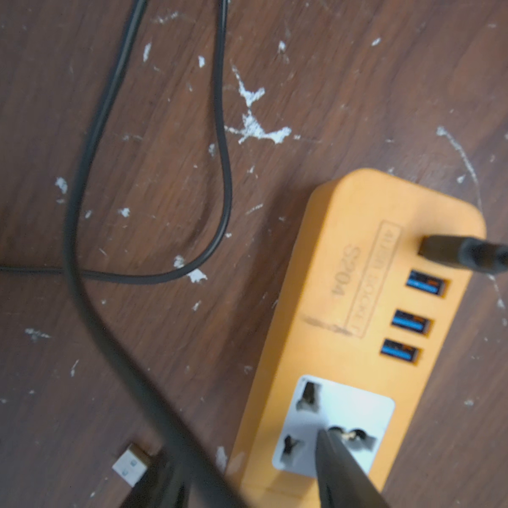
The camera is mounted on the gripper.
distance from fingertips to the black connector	0.080 metres
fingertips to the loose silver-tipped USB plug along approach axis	0.013 metres
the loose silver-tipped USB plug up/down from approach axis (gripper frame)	down by 0.042 metres
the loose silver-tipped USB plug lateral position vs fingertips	left by 0.052 metres
